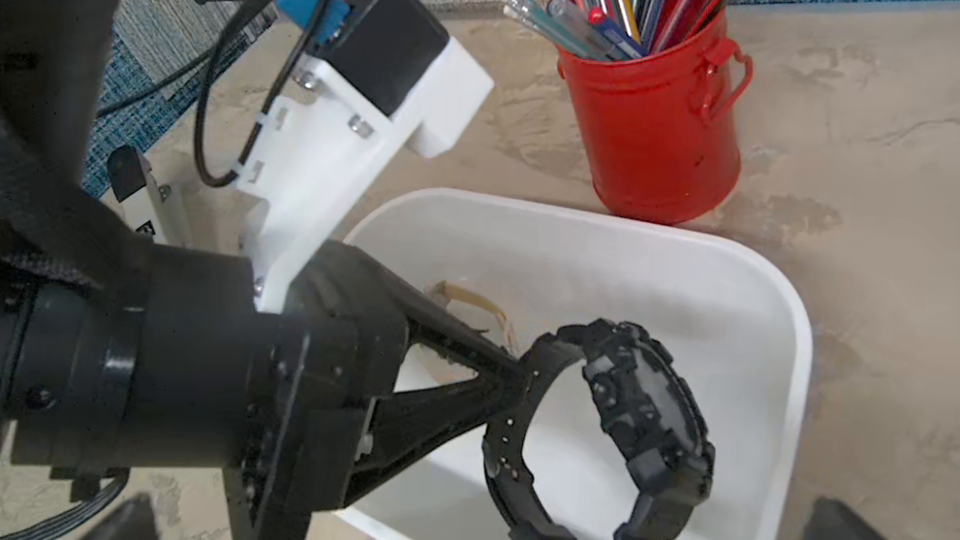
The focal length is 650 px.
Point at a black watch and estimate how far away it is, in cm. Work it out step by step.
Location: (638, 389)
Opposite edges: (509, 534), (674, 371)
Apparent size = √((674 - 509)² + (534 - 371)²) = 232 px
Real size ≈ 7.8 cm
Distance from the camera = focal length · real size / apparent size = 650 · 7.8 / 232 = 21.9 cm
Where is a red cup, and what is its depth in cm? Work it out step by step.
Location: (651, 106)
Opposite edges: (585, 146), (732, 107)
Apparent size = √((732 - 585)² + (146 - 107)²) = 152 px
Real size ≈ 8.4 cm
Distance from the camera = focal length · real size / apparent size = 650 · 8.4 / 152 = 35.9 cm
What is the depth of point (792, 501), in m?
0.278
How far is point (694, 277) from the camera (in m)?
0.319
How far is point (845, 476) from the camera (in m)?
0.279
